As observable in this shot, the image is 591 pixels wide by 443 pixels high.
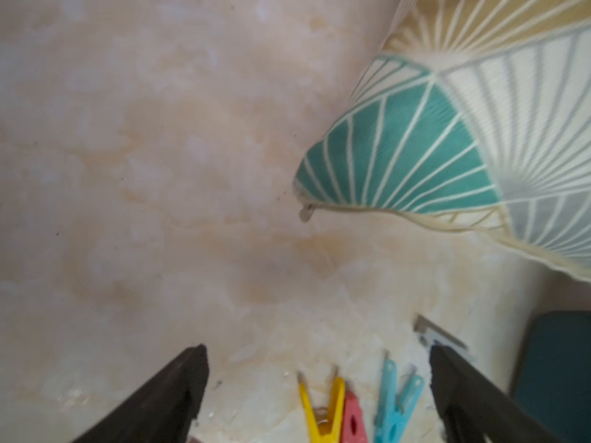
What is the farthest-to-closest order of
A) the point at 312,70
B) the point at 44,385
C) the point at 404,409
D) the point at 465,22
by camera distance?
the point at 312,70
the point at 404,409
the point at 44,385
the point at 465,22

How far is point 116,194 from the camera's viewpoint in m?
0.171

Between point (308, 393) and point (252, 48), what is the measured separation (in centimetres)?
25.7

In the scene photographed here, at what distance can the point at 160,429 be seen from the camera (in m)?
0.079

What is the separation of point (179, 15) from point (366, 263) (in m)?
0.241

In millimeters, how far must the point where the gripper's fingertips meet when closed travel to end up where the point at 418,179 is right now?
82

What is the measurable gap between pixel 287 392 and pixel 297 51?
10.21 inches

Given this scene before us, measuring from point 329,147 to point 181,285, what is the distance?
0.128 m

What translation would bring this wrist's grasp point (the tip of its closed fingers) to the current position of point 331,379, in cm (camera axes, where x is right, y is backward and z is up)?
(1.8, -8.1, -5.5)

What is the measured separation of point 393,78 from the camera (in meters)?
0.099

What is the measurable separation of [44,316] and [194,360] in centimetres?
11.9

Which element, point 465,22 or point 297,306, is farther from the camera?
point 297,306

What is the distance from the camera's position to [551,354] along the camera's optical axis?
0.187 meters

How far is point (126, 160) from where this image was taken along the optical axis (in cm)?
17.7

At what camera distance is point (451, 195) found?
0.112 metres

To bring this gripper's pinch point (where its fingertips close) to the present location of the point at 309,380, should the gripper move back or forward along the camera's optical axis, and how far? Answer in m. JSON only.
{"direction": "forward", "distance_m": 0.077}

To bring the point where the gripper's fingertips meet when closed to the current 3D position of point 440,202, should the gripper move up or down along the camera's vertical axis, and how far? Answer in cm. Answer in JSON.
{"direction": "up", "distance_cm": 5.8}

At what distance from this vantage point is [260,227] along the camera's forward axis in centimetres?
18.7

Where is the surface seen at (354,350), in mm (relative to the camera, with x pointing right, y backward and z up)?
(45, -183, -90)

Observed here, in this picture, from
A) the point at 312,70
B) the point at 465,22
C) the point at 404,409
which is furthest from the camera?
the point at 312,70

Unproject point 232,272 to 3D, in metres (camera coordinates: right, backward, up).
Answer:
(-0.043, -0.176, -0.033)

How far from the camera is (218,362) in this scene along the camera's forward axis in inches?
6.41

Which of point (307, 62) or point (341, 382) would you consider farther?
point (307, 62)

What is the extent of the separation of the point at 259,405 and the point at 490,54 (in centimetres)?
21.0

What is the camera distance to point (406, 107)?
9.5cm

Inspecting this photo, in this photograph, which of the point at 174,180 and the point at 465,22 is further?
the point at 174,180

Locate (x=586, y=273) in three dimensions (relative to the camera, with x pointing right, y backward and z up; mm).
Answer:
(185, -143, -31)
